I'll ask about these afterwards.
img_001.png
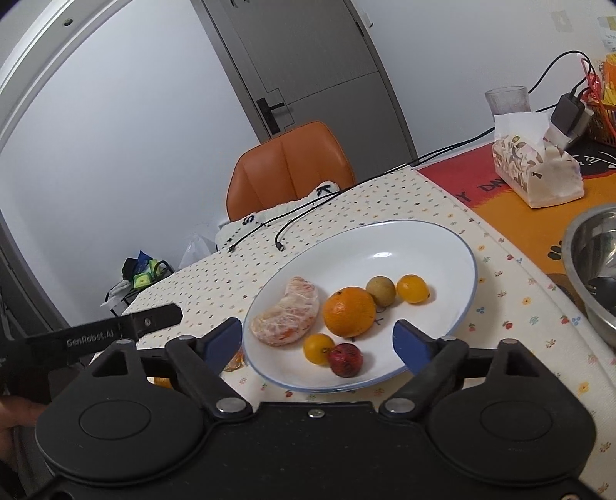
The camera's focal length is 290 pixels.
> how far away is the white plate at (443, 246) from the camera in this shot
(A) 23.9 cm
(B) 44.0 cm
(A)
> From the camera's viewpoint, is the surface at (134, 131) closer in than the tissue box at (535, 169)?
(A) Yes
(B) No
(B)
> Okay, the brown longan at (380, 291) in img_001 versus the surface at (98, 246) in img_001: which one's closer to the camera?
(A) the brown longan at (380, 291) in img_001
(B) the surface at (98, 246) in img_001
(A)
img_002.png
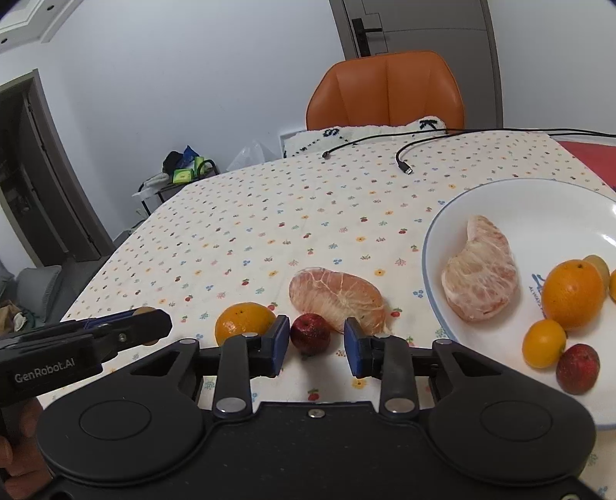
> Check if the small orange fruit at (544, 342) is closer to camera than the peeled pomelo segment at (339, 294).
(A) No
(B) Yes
(B)
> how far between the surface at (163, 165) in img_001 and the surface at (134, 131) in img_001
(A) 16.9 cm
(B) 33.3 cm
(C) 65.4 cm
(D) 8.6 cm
(B)
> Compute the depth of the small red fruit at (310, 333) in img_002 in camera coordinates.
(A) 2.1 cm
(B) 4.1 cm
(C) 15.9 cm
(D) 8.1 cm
(C)
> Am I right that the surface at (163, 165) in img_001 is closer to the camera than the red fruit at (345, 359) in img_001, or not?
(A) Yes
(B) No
(B)
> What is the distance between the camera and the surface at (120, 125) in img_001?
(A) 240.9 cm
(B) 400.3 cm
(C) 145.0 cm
(C)
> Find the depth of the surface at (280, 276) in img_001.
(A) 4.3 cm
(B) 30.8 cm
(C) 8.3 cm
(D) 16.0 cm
(B)
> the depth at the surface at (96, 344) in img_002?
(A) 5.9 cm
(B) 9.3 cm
(B)
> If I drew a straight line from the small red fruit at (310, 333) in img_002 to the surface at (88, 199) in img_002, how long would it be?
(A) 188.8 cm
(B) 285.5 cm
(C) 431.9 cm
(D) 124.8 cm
(B)
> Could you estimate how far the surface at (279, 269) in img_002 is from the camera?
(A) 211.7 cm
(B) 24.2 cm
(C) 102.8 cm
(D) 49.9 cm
(B)
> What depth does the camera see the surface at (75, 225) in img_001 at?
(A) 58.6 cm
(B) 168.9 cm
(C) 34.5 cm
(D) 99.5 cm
(B)
